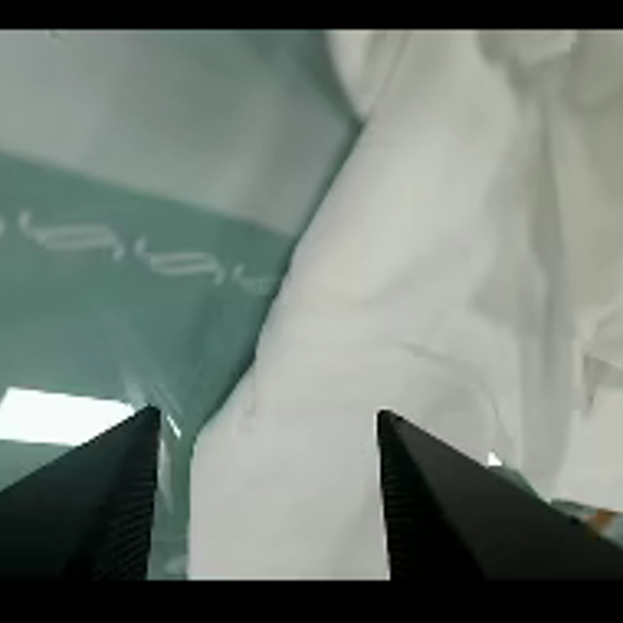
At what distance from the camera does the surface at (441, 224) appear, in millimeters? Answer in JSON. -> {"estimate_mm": 301}
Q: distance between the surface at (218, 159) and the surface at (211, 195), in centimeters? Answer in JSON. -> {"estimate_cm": 1}
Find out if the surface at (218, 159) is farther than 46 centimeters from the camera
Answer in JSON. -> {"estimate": false}
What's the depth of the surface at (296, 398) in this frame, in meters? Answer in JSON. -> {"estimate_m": 0.30}
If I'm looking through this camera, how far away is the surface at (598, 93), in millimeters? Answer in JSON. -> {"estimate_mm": 316}
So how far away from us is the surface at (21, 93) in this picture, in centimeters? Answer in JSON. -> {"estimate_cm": 20}
